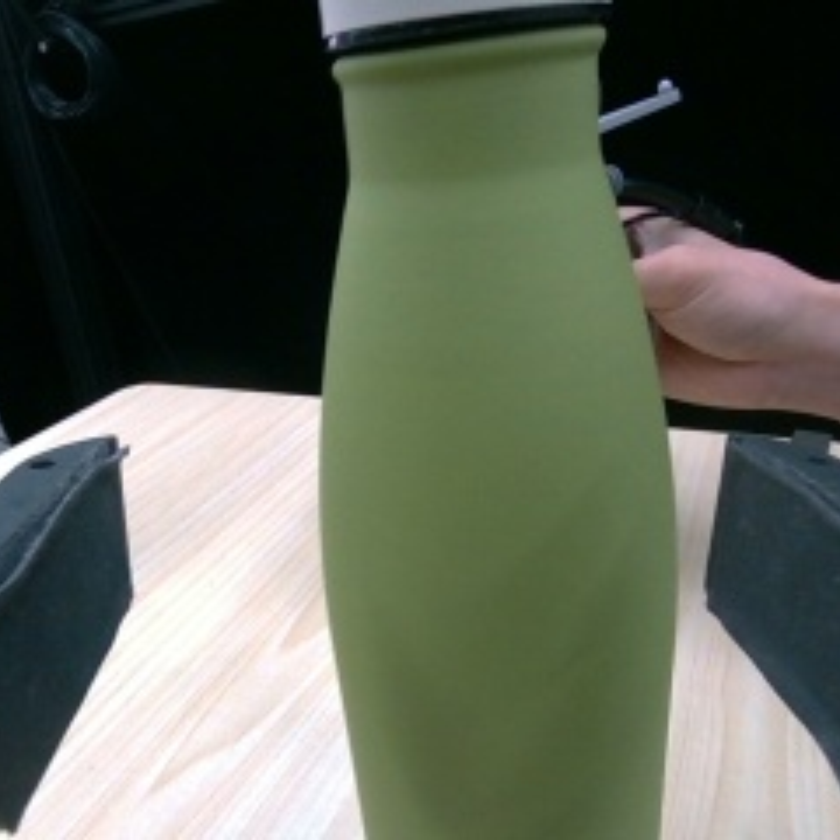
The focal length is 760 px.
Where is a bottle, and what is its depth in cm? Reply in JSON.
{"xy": [498, 491], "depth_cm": 11.4}
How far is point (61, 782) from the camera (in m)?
0.29
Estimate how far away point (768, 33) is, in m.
0.83
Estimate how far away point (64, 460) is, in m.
0.09
